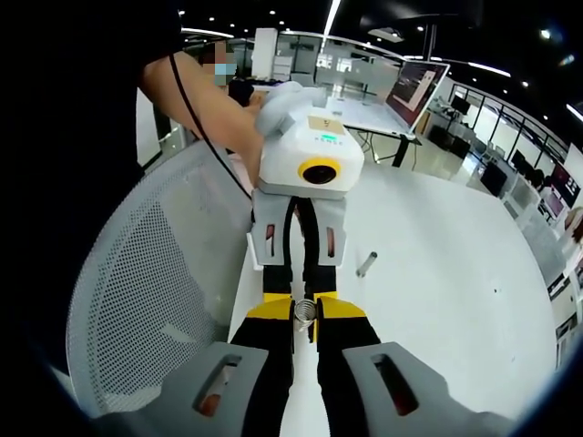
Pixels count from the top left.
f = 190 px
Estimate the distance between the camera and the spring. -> The camera is 11.5 cm from the spring.
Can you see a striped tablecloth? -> no
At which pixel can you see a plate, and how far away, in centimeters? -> I don't see any plate in this image.
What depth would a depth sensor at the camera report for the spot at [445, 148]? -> About 366.3 cm.
